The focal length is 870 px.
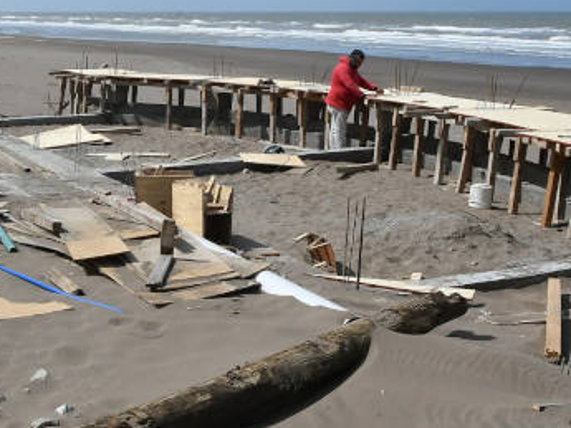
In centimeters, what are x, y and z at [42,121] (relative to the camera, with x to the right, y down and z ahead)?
(-486, -186, 1697)

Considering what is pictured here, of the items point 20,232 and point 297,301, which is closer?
point 297,301

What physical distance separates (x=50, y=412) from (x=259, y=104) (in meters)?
13.0

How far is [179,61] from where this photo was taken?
39.6 meters

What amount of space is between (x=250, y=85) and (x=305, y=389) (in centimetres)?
1191

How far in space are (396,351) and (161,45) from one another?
52.6m

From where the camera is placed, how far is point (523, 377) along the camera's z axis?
567cm

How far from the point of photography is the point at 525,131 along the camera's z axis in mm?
10970

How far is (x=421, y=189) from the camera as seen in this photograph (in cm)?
1270

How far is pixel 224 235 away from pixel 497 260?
9.15 feet

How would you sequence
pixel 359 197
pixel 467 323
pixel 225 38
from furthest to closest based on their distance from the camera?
pixel 225 38 > pixel 359 197 > pixel 467 323

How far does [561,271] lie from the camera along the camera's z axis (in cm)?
869

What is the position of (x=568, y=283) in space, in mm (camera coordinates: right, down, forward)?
(2614, 650, 8613)

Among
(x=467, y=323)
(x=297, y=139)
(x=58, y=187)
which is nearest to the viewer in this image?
(x=467, y=323)

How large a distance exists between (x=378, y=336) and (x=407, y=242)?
13.5 feet

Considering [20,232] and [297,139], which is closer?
[20,232]

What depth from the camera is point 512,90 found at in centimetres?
2921

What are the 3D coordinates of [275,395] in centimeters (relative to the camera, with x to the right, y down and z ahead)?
(-6, 99, 478)

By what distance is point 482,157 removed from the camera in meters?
13.4

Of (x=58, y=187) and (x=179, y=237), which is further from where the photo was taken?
(x=58, y=187)

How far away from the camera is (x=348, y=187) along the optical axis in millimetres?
12474

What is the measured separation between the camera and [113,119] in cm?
1851

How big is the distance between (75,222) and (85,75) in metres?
11.5
